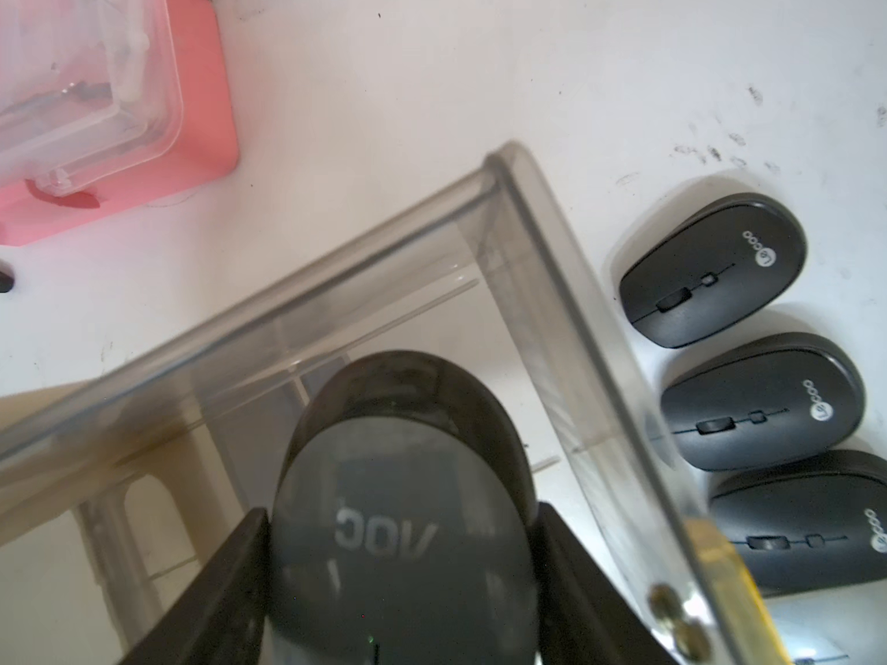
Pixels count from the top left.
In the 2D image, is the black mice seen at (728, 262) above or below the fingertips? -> above
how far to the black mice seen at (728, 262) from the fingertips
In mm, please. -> approximately 228 millimeters
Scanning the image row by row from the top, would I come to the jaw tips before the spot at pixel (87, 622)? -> yes
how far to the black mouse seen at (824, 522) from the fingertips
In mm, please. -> approximately 253 millimeters
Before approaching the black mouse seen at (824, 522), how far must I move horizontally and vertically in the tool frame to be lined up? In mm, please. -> right: 224 millimeters, down: 92 millimeters
